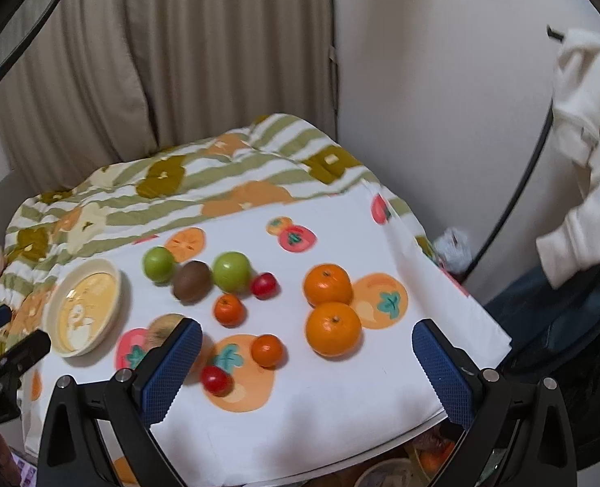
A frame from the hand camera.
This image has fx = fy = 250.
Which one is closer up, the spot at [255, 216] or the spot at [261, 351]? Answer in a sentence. Of the two, the spot at [255, 216] and the spot at [261, 351], the one nearest the camera is the spot at [261, 351].
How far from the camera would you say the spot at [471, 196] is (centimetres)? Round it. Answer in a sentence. The estimated depth of the spot at [471, 196] from the camera is 66 centimeters.
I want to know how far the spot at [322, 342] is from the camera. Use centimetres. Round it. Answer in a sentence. From where the picture was taken, the spot at [322, 342] is about 24 centimeters away.
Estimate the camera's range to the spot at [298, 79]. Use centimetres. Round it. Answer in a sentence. The spot at [298, 79] lies at roughly 120 centimeters from the camera.
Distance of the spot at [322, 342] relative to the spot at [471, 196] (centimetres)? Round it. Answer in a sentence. Measured in 3D, the distance from the spot at [471, 196] to the spot at [322, 342] is 71 centimeters.
